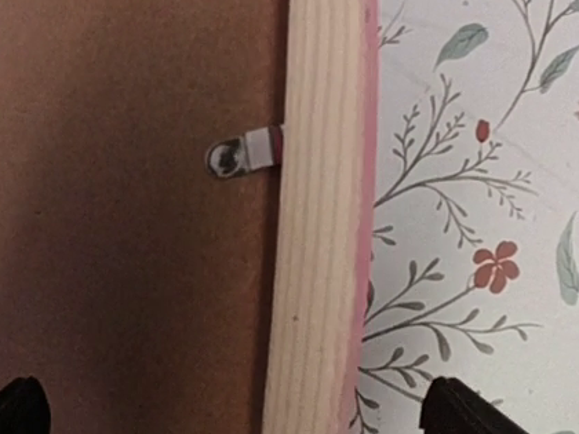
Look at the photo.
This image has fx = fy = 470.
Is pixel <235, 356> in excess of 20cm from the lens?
No
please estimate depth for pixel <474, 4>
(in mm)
It's roughly 164mm from the lens.
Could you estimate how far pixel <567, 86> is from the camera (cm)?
I'd estimate 15.4cm.
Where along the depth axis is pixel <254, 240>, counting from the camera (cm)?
9.9cm.
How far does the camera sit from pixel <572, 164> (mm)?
Depth: 151mm.
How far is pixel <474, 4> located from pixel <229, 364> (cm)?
Around 15.7cm, point to point.
